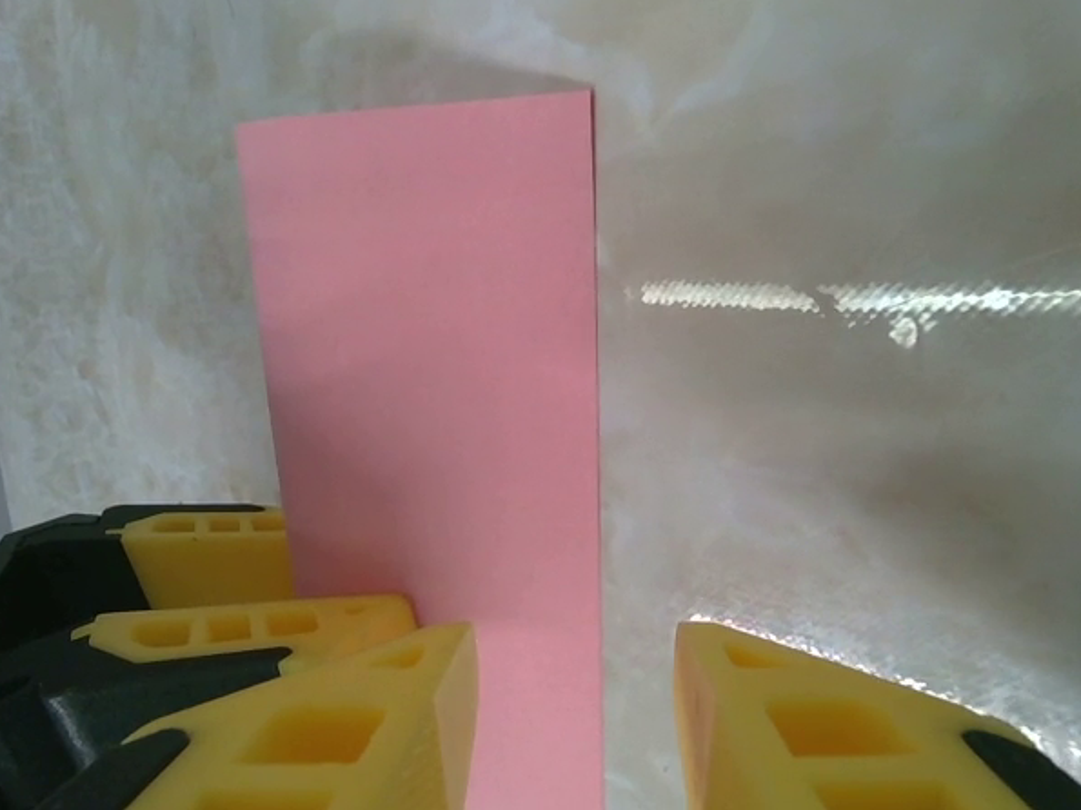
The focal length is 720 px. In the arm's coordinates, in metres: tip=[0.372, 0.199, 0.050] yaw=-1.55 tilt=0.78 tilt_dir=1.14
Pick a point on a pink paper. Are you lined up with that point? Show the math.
Pink paper: at (424, 264)
Where the gripper would land if lowered straight down: (730, 565)
Error right in the picture ≈ -0.062 m
Error up in the picture ≈ 0.052 m
Picture right, in the arm's axes = (cos(yaw), sin(yaw)) = (cos(-1.55), sin(-1.55)) = (0.021, -1.000)
Picture up, in the arm's axes = (-sin(yaw), cos(yaw)) = (1.000, 0.021)
Move = error right * picture right + error up * picture up = -0.062 * (0.021, -1.000) + 0.052 * (1.000, 0.021) = (0.051, 0.063) m
Target = tip + move = (0.372, 0.199) + (0.051, 0.063) = (0.423, 0.262) m
Length of the move = sqrt(0.051^2 + 0.063^2) = 0.081 m
Lined up (within 0.02 m)? 0.081 >= 0.02, so no
